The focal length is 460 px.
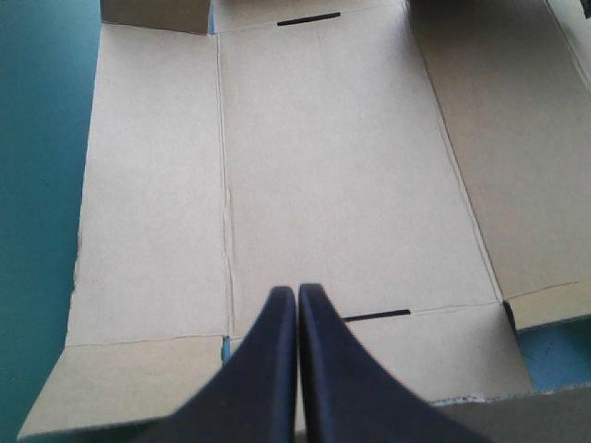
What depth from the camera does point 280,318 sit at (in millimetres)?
97

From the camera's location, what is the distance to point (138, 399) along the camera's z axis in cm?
26.5

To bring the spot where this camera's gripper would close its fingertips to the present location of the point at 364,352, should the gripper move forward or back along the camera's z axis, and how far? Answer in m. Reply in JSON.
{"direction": "back", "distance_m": 0.036}

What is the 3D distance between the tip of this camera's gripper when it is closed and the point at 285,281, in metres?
0.195

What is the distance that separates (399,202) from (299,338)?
0.271m

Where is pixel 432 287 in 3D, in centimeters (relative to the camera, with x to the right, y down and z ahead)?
(9.9, 6.2, 32.1)

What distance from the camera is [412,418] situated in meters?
0.062

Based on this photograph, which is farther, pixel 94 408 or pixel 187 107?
pixel 187 107

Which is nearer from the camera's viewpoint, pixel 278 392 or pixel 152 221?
pixel 278 392

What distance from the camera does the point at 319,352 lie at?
0.083 m

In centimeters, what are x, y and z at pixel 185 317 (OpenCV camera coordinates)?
(-6.8, 7.7, 29.5)

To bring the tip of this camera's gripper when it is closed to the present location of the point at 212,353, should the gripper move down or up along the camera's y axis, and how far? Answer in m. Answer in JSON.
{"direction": "down", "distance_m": 0.064}

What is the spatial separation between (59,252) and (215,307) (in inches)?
4.45

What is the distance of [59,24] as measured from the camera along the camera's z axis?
429mm

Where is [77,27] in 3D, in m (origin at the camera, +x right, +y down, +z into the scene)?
(-0.199, -0.160, 0.429)

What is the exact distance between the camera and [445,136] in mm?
394

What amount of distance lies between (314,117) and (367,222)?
0.359 ft

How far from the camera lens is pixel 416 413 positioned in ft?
0.209

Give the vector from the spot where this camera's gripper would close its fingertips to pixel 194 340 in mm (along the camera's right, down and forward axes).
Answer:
(-62, 57, 166)

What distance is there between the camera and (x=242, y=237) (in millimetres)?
329

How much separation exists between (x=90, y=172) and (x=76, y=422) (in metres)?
0.173

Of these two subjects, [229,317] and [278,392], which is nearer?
[278,392]

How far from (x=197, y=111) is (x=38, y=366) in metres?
0.221

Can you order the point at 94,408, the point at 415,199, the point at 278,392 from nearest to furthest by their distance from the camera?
the point at 278,392
the point at 94,408
the point at 415,199

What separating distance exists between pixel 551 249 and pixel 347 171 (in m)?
0.162

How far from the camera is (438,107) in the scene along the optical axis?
1.352 feet

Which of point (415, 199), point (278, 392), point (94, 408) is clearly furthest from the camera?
point (415, 199)
